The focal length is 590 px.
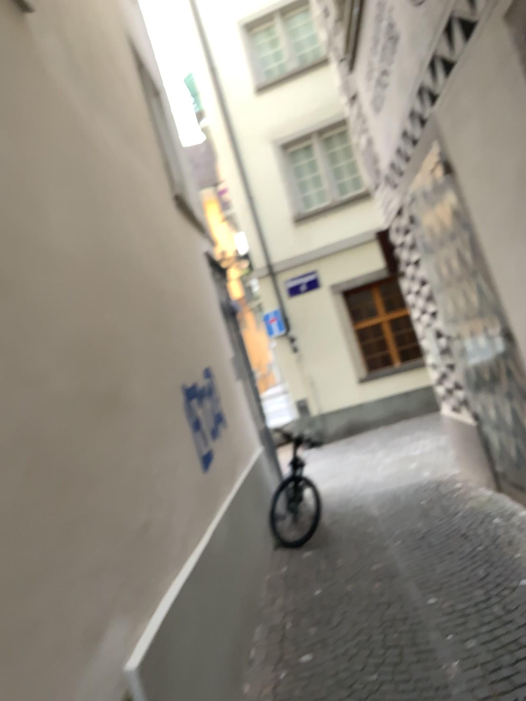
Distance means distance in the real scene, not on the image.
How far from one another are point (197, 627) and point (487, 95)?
287cm

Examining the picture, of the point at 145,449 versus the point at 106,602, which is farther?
the point at 145,449

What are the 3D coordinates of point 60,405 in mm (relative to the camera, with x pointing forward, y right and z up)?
(1960, -672, -187)

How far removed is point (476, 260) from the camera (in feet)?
12.9

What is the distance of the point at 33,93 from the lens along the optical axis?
2.60 meters

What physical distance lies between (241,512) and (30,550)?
3309 mm

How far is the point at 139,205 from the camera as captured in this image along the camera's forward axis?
4.45 meters

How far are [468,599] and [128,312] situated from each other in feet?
8.35

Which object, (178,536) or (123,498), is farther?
(178,536)

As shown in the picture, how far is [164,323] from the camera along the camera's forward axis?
4039mm

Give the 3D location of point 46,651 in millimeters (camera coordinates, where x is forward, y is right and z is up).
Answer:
(1462, -535, -746)

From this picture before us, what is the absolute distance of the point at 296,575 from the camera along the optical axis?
15.2 ft

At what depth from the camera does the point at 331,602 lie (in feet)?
12.8

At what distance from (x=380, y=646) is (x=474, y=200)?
258 centimetres

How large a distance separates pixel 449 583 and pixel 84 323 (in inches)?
110

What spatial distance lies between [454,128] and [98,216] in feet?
6.87

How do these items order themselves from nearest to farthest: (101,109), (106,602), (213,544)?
(106,602), (213,544), (101,109)

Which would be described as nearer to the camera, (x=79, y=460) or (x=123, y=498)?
(x=79, y=460)

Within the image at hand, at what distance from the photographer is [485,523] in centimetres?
460

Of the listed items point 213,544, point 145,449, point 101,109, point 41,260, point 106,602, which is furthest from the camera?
point 101,109

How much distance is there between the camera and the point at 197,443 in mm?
4098

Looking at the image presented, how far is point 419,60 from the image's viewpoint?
3.73 meters

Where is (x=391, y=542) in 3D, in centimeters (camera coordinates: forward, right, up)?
(482, 104, -157)
